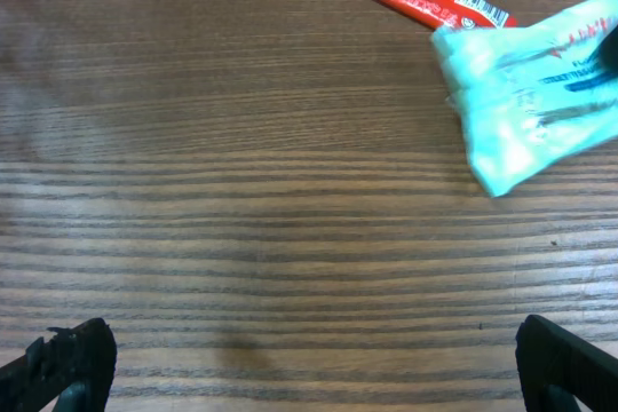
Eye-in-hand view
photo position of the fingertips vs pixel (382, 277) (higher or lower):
Lower
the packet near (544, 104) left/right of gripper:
Right
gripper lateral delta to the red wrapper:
Right by 6.2cm
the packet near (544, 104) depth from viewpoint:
17.5cm
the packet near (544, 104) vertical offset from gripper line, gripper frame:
Up by 3.9cm
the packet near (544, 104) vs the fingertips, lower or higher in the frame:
Higher
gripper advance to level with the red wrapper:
16.1cm
